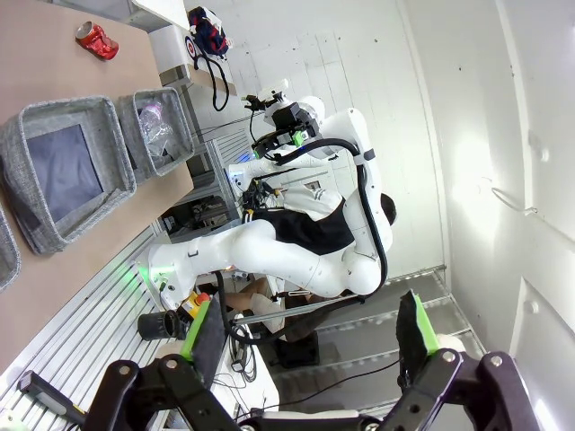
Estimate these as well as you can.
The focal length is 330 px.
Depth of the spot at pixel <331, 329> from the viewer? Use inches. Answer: 140.3
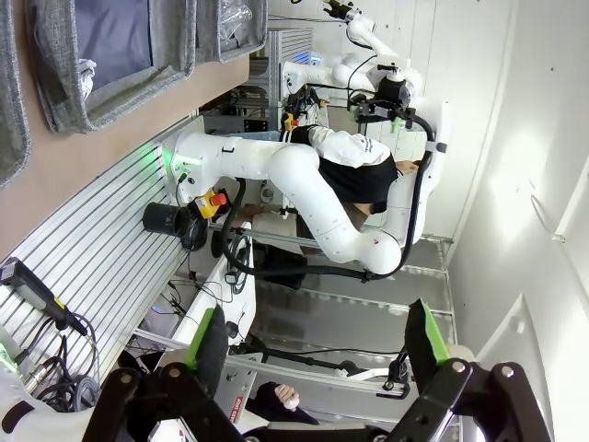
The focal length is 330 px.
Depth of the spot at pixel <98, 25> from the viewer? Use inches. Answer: 13.6
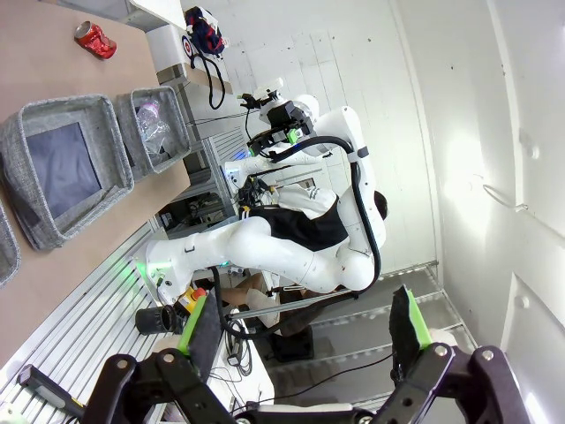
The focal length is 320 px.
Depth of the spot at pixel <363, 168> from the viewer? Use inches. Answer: 31.5
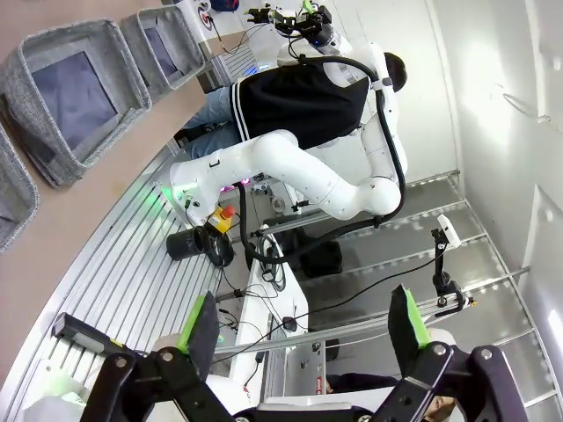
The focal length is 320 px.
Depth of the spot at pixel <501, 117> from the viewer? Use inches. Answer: 84.8
